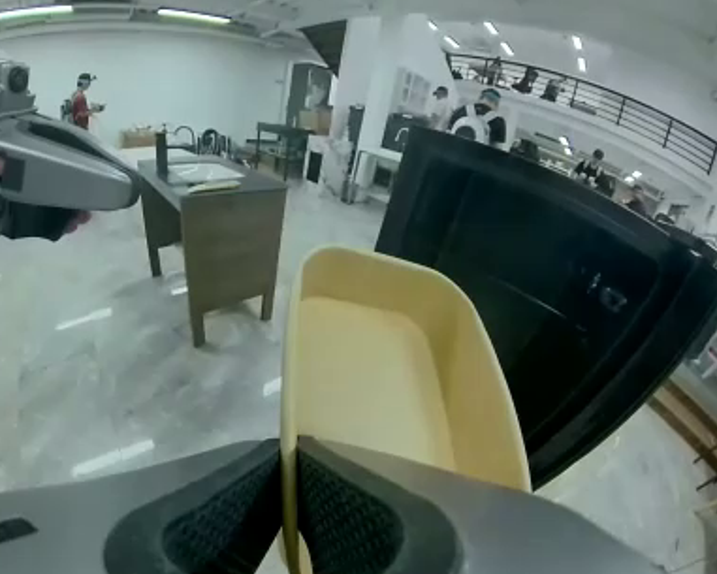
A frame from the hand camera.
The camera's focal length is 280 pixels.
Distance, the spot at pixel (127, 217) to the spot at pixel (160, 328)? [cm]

176.5 cm.

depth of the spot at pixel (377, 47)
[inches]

122.0 in.

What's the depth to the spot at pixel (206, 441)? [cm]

87.4 cm.

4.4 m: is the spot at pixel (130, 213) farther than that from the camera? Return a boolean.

False

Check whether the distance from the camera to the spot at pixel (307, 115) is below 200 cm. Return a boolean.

False

